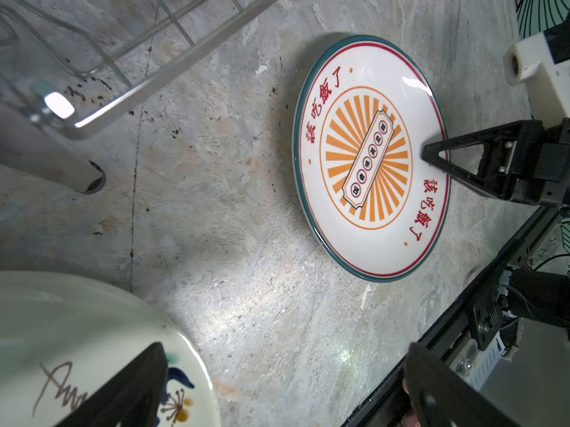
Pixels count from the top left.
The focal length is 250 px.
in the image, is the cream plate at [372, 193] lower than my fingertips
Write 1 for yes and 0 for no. 0.
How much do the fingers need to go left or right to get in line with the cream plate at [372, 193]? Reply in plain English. That's 85 mm to the right.
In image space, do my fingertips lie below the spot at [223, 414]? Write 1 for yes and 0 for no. 0.
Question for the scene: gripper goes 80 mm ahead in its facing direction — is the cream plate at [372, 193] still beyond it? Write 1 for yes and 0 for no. 1
